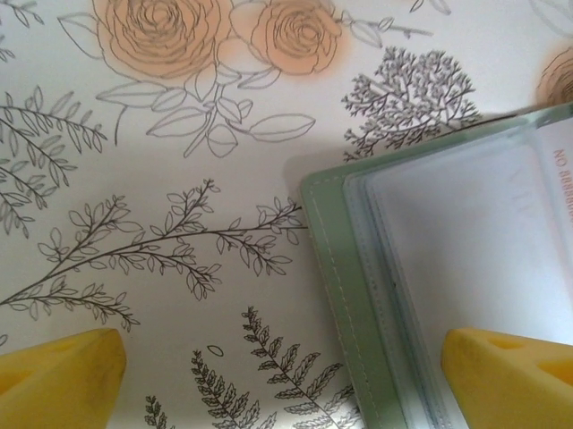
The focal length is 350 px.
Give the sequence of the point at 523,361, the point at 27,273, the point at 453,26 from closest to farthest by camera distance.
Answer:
1. the point at 523,361
2. the point at 27,273
3. the point at 453,26

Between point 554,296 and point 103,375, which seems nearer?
point 103,375

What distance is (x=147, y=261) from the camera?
0.101 m

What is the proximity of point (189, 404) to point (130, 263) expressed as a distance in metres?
0.045

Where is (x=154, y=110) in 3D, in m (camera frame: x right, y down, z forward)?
(-0.040, -0.031, 0.103)

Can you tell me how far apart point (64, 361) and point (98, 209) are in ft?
0.146

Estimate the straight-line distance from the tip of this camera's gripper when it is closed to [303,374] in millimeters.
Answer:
19

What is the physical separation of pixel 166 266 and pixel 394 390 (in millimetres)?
77

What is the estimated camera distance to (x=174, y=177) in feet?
0.339

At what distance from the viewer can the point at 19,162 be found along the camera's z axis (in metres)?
0.098

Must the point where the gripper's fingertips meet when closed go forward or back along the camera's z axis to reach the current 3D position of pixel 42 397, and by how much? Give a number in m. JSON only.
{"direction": "back", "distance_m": 0.031}

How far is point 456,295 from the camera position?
10.6cm

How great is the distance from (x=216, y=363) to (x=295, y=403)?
2.7cm

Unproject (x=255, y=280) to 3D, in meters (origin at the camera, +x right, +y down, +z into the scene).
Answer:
(-0.010, 0.020, 0.106)

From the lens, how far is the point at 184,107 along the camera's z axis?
0.104 metres

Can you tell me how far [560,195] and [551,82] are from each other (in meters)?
0.041

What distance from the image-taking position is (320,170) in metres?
0.108

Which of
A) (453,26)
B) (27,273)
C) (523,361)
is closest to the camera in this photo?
(523,361)

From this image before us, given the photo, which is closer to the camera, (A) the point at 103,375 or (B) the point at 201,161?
(A) the point at 103,375

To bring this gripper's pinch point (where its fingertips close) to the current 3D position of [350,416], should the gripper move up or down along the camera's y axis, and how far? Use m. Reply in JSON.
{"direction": "down", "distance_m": 0.028}

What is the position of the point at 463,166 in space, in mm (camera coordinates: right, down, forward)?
(54, -15, 107)

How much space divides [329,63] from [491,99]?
5.8 cm

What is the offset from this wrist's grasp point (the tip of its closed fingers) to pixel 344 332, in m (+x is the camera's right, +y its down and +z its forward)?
(0.014, 0.000, 0.008)

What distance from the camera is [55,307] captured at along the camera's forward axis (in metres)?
0.098

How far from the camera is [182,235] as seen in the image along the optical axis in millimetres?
103

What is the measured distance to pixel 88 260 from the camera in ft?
0.325
